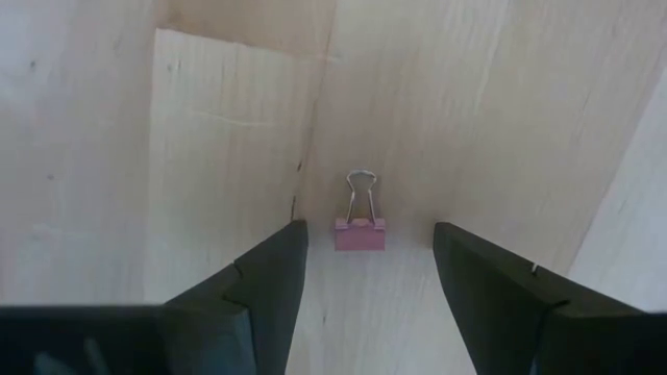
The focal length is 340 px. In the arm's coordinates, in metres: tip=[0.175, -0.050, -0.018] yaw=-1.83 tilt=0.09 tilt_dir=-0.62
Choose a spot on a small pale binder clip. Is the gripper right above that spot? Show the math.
Small pale binder clip: at (360, 232)
Where the gripper would land: (365, 242)
Offset right in the picture ~ -0.002 m
Offset up in the picture ~ 0.004 m
Picture right, in the arm's axes = (cos(yaw), sin(yaw)) = (cos(-1.83), sin(-1.83)) = (-0.256, -0.967)
Picture up, in the arm's axes = (-sin(yaw), cos(yaw)) = (0.967, -0.256)
Move = offset right * picture right + offset up * picture up = -0.002 * (-0.256, -0.967) + 0.004 * (0.967, -0.256) = (0.004, 0.001) m
Goal = tip + move = (0.175, -0.050) + (0.004, 0.001) = (0.179, -0.049) m
Distance to move = sqrt(0.004**2 + 0.001**2) = 0.004 m
Lined up (within 0.02 m)? 0.004 < 0.02, so yes
